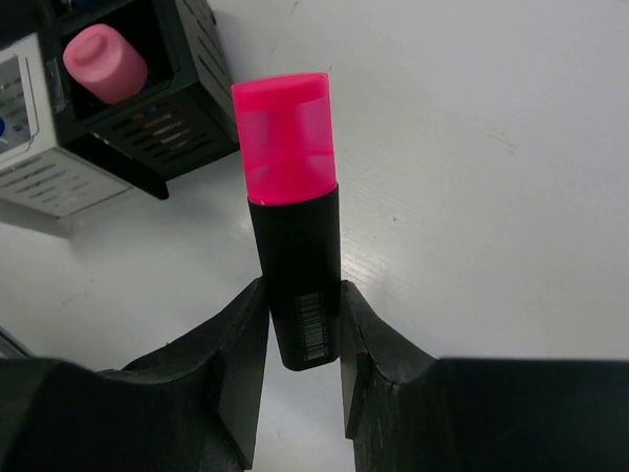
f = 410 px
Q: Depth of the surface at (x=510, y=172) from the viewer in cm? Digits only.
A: 34.2
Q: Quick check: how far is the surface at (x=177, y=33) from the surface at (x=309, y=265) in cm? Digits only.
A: 23.0
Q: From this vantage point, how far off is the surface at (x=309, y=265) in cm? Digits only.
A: 12.9
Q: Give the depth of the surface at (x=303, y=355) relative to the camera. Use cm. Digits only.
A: 14.8
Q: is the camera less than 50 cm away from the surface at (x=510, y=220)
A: yes
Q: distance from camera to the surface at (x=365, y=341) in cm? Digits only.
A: 9.0
